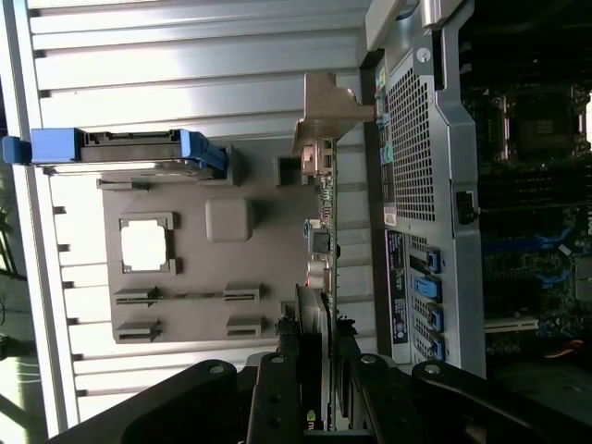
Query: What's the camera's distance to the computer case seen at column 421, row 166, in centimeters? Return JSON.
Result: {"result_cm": 26.0}
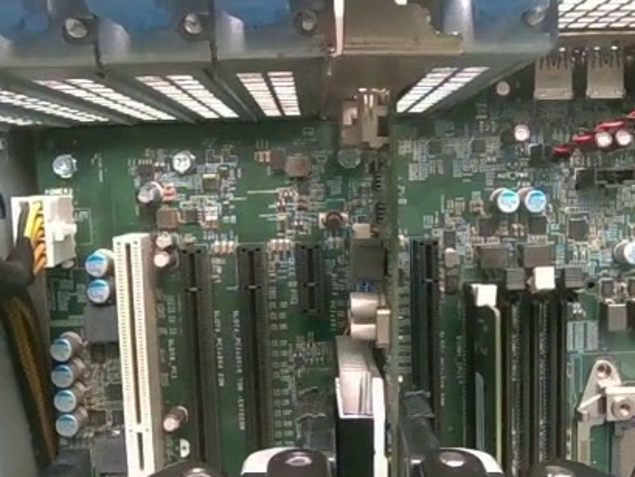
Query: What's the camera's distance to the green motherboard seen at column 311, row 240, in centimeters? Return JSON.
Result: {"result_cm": 22.1}
